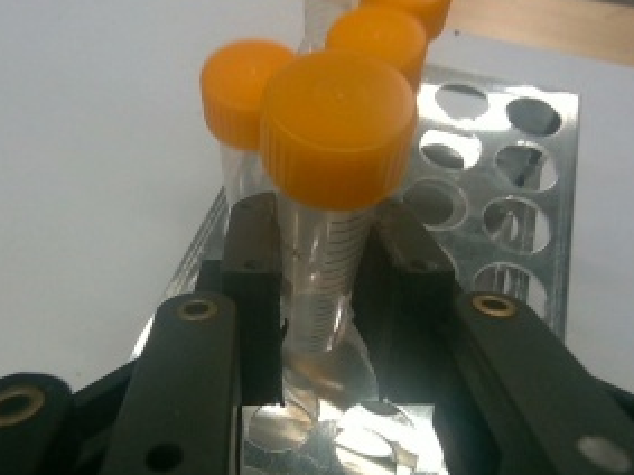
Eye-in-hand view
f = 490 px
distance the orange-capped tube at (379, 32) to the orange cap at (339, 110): 1.5 in
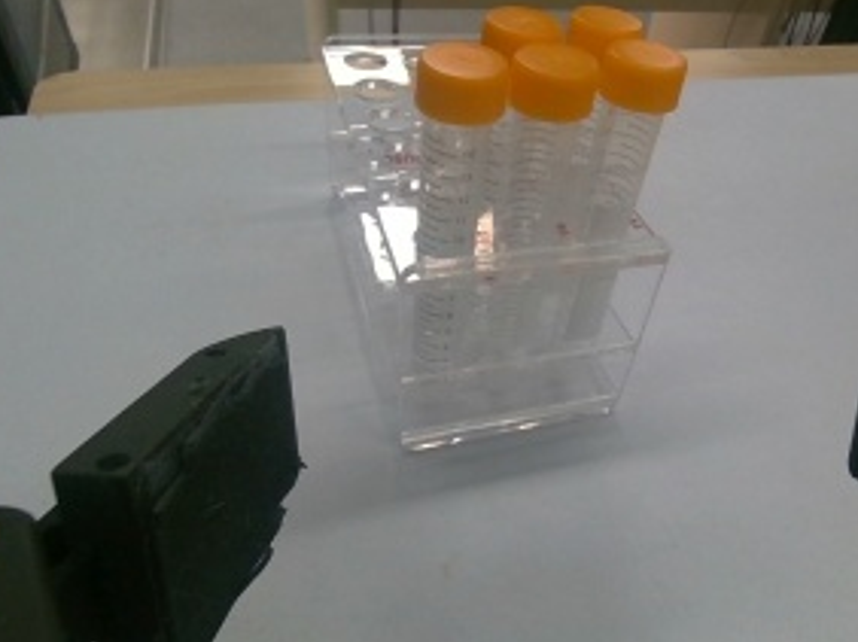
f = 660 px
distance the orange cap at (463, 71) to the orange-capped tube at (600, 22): 2.1 in
